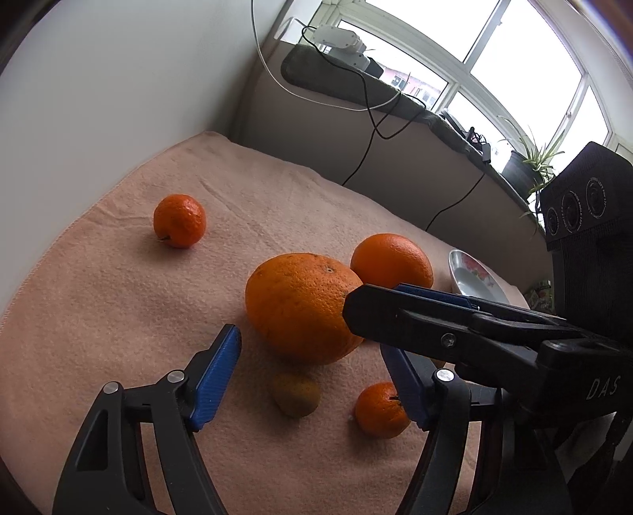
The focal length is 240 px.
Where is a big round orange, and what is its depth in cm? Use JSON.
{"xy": [295, 296], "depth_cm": 11.5}
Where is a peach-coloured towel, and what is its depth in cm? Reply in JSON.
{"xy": [113, 304], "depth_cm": 10.7}
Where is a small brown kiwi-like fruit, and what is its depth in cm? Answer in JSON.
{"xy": [295, 392], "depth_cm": 10.8}
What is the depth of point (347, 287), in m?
0.125
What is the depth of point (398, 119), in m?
0.394
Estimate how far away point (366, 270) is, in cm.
19.4
